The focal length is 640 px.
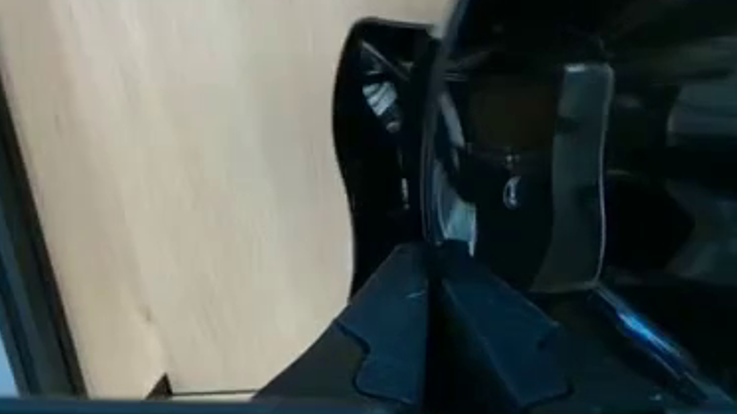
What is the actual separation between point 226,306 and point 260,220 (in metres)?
0.043

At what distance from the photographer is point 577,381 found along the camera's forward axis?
0.062 m

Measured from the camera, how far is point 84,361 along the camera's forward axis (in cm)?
29.7

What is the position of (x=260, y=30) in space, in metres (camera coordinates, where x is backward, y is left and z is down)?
(-0.234, 0.040, -0.065)

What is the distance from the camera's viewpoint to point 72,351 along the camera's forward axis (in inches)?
11.68

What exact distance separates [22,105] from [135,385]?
133 mm

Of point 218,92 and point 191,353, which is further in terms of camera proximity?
point 191,353

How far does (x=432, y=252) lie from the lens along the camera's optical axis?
0.100m

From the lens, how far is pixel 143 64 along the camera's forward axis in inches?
9.60

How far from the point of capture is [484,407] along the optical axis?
71mm

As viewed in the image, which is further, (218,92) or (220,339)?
(220,339)

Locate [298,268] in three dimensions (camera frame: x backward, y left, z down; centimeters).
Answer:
(-26.5, 2.9, 2.5)

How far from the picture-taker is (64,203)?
270 millimetres

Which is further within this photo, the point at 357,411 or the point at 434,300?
the point at 434,300

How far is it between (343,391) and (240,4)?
199 millimetres

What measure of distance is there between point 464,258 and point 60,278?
241mm

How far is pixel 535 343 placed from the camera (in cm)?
7.0
